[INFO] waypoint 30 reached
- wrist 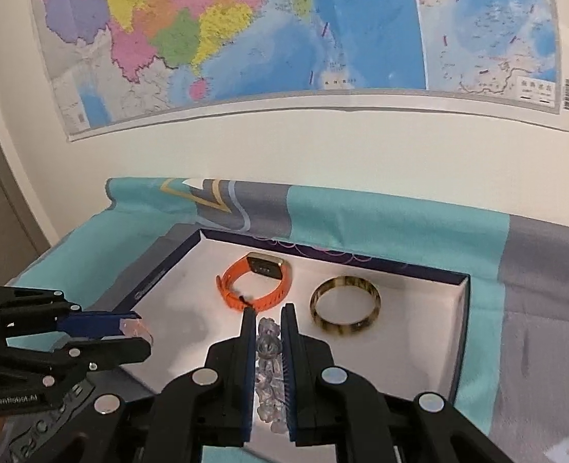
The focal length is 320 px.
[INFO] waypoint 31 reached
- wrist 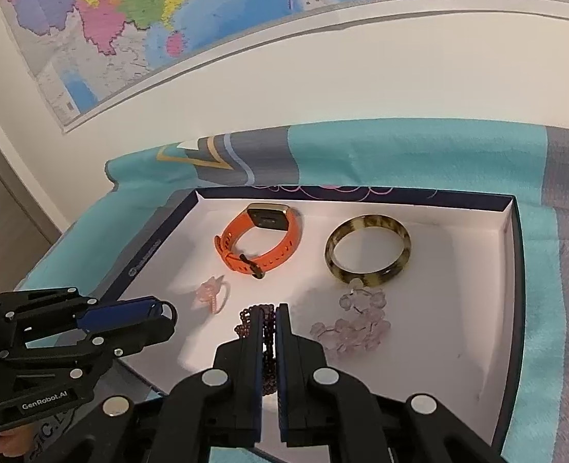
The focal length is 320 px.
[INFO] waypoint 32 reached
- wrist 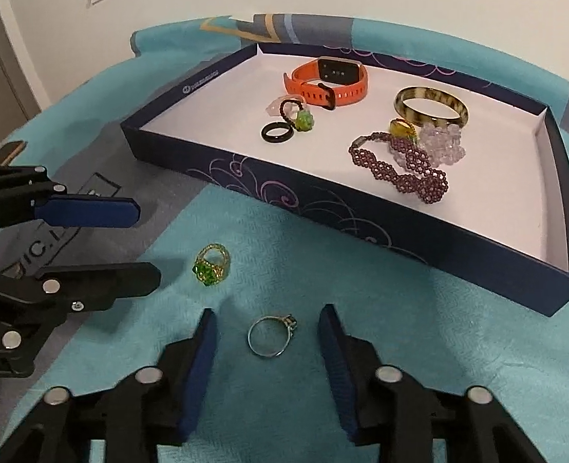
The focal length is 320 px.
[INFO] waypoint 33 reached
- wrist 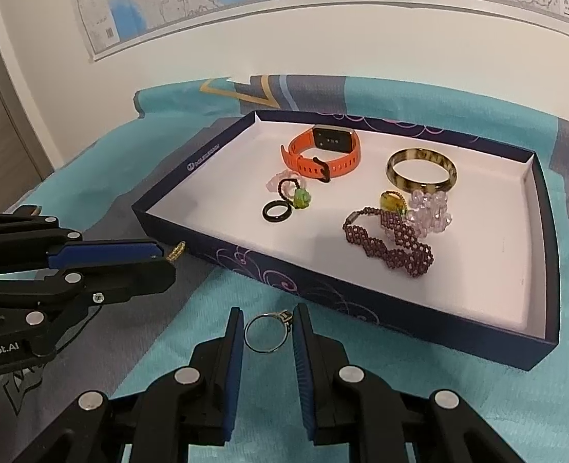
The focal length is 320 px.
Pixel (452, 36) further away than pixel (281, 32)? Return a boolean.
false

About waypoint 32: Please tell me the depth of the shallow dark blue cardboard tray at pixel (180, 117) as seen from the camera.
24.6 centimetres

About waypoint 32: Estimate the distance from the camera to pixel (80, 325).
13.5 centimetres

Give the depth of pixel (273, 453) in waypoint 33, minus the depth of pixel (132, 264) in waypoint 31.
-14.8 centimetres

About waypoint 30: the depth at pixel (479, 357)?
19.7 centimetres

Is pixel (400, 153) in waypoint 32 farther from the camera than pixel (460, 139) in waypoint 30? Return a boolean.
false

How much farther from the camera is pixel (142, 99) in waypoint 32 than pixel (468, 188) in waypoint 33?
7.8 centimetres

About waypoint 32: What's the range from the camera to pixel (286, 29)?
34.3 centimetres

